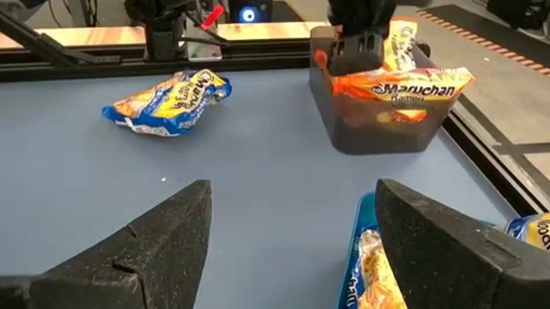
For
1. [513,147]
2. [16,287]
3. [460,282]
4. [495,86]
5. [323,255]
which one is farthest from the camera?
[495,86]

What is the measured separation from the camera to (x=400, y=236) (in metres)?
0.092

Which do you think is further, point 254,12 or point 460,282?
point 254,12

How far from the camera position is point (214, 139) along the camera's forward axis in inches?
17.64

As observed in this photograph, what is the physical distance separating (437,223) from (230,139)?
15.11 inches

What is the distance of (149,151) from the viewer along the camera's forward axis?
0.427 meters

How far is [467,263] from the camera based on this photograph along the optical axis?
68 mm

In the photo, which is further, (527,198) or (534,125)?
(534,125)

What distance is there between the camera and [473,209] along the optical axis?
0.393 metres

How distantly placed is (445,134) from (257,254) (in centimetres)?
29.9

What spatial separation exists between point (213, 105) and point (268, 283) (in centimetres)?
26.5

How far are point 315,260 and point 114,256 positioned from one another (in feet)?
0.945

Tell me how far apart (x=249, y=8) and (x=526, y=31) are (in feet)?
7.341

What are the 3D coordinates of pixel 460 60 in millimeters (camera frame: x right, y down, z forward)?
(1195, -609, 2420)

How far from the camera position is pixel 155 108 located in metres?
0.419

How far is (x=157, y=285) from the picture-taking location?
0.221 feet

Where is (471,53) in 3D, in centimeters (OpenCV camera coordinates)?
(130.5, -67.6, 250.0)

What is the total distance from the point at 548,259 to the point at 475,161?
42.5 centimetres

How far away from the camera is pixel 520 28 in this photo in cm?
287.0

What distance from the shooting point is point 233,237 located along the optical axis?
0.347 meters

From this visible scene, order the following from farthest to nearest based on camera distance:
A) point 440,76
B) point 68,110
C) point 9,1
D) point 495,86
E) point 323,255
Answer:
point 495,86 > point 9,1 > point 68,110 > point 440,76 > point 323,255

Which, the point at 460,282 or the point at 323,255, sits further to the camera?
the point at 323,255

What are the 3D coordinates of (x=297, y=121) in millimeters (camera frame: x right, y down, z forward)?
(28, -43, 487)
